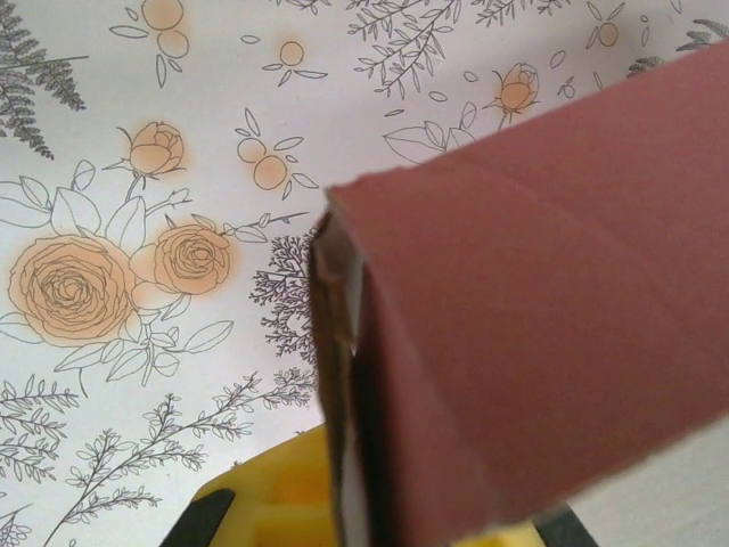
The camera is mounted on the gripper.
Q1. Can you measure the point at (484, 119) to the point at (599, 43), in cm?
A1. Close to 6.1 centimetres.

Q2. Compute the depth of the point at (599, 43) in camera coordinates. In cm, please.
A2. Depth: 18.4 centimetres.

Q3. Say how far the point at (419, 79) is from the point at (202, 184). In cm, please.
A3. Close to 9.1 centimetres.

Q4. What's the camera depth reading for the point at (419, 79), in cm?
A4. It's 17.0 centimetres away.

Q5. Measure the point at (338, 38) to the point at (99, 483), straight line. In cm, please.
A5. Best guess: 19.3 centimetres.

